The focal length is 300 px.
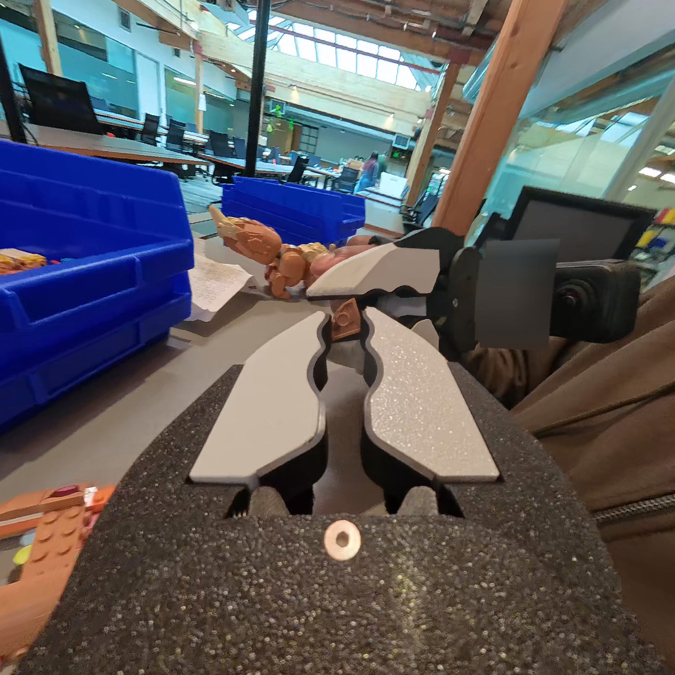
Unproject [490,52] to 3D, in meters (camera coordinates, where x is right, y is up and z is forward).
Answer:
(1.983, 3.652, 3.774)

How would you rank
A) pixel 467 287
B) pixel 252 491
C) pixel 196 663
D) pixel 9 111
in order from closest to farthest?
pixel 196 663 → pixel 252 491 → pixel 467 287 → pixel 9 111

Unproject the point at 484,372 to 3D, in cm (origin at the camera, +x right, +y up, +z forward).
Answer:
(17.3, -4.1, 34.3)

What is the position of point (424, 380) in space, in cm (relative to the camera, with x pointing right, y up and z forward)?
(2.6, -1.3, 8.7)

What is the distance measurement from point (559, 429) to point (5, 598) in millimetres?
313

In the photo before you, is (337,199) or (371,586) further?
(337,199)

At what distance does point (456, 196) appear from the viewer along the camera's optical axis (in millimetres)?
1461

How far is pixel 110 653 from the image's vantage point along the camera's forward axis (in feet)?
0.131

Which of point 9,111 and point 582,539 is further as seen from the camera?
point 9,111

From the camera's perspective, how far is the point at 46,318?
0.556 ft

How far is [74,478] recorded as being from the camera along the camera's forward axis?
18.0 centimetres

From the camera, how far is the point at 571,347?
312 millimetres

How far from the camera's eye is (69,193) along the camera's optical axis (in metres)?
0.276

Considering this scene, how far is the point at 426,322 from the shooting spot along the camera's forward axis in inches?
7.20

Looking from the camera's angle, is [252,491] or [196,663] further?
[252,491]

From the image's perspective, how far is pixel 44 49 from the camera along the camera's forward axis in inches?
195.24

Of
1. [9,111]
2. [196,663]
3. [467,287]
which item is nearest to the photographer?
[196,663]

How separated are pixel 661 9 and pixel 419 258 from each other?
4077 millimetres

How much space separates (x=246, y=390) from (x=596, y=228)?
81.6cm

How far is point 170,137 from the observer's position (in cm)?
504.9

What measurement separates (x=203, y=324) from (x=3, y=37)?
810.2 centimetres

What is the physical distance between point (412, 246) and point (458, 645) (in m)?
0.160

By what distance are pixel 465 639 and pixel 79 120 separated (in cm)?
361.9
